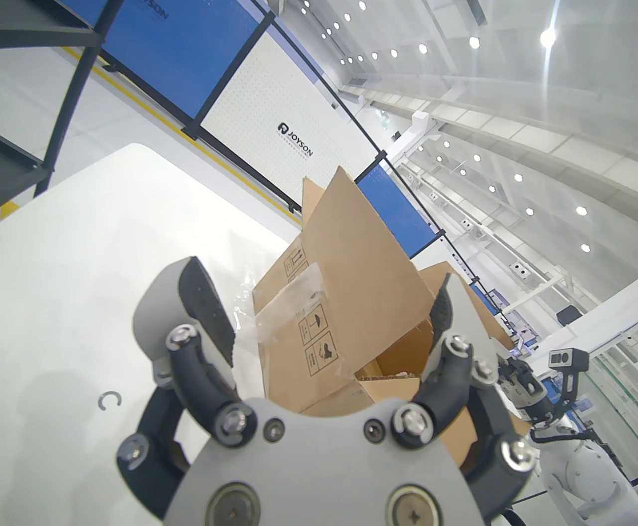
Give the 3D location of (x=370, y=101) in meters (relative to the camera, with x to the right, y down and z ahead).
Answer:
(1.596, -5.655, 8.210)

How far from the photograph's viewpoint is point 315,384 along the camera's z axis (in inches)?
10.20

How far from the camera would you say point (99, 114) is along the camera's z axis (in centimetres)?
134.7

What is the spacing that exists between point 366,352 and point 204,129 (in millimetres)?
2477

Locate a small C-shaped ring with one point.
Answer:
[110,399]

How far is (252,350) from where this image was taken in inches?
14.00

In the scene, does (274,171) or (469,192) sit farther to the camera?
(469,192)

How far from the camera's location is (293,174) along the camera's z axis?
2.417 m

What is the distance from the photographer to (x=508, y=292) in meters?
6.652

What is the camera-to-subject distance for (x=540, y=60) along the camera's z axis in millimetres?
4151

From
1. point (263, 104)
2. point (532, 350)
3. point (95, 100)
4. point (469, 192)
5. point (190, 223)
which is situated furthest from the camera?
point (469, 192)

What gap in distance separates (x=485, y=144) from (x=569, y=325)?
5.260m

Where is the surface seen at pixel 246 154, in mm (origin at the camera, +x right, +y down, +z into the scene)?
(-739, -1029, 2229)

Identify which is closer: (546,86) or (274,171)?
(274,171)

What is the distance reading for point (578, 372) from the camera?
0.362 m

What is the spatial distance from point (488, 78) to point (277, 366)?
8157 mm

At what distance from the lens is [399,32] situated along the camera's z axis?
265.25 inches

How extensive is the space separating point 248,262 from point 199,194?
0.194m
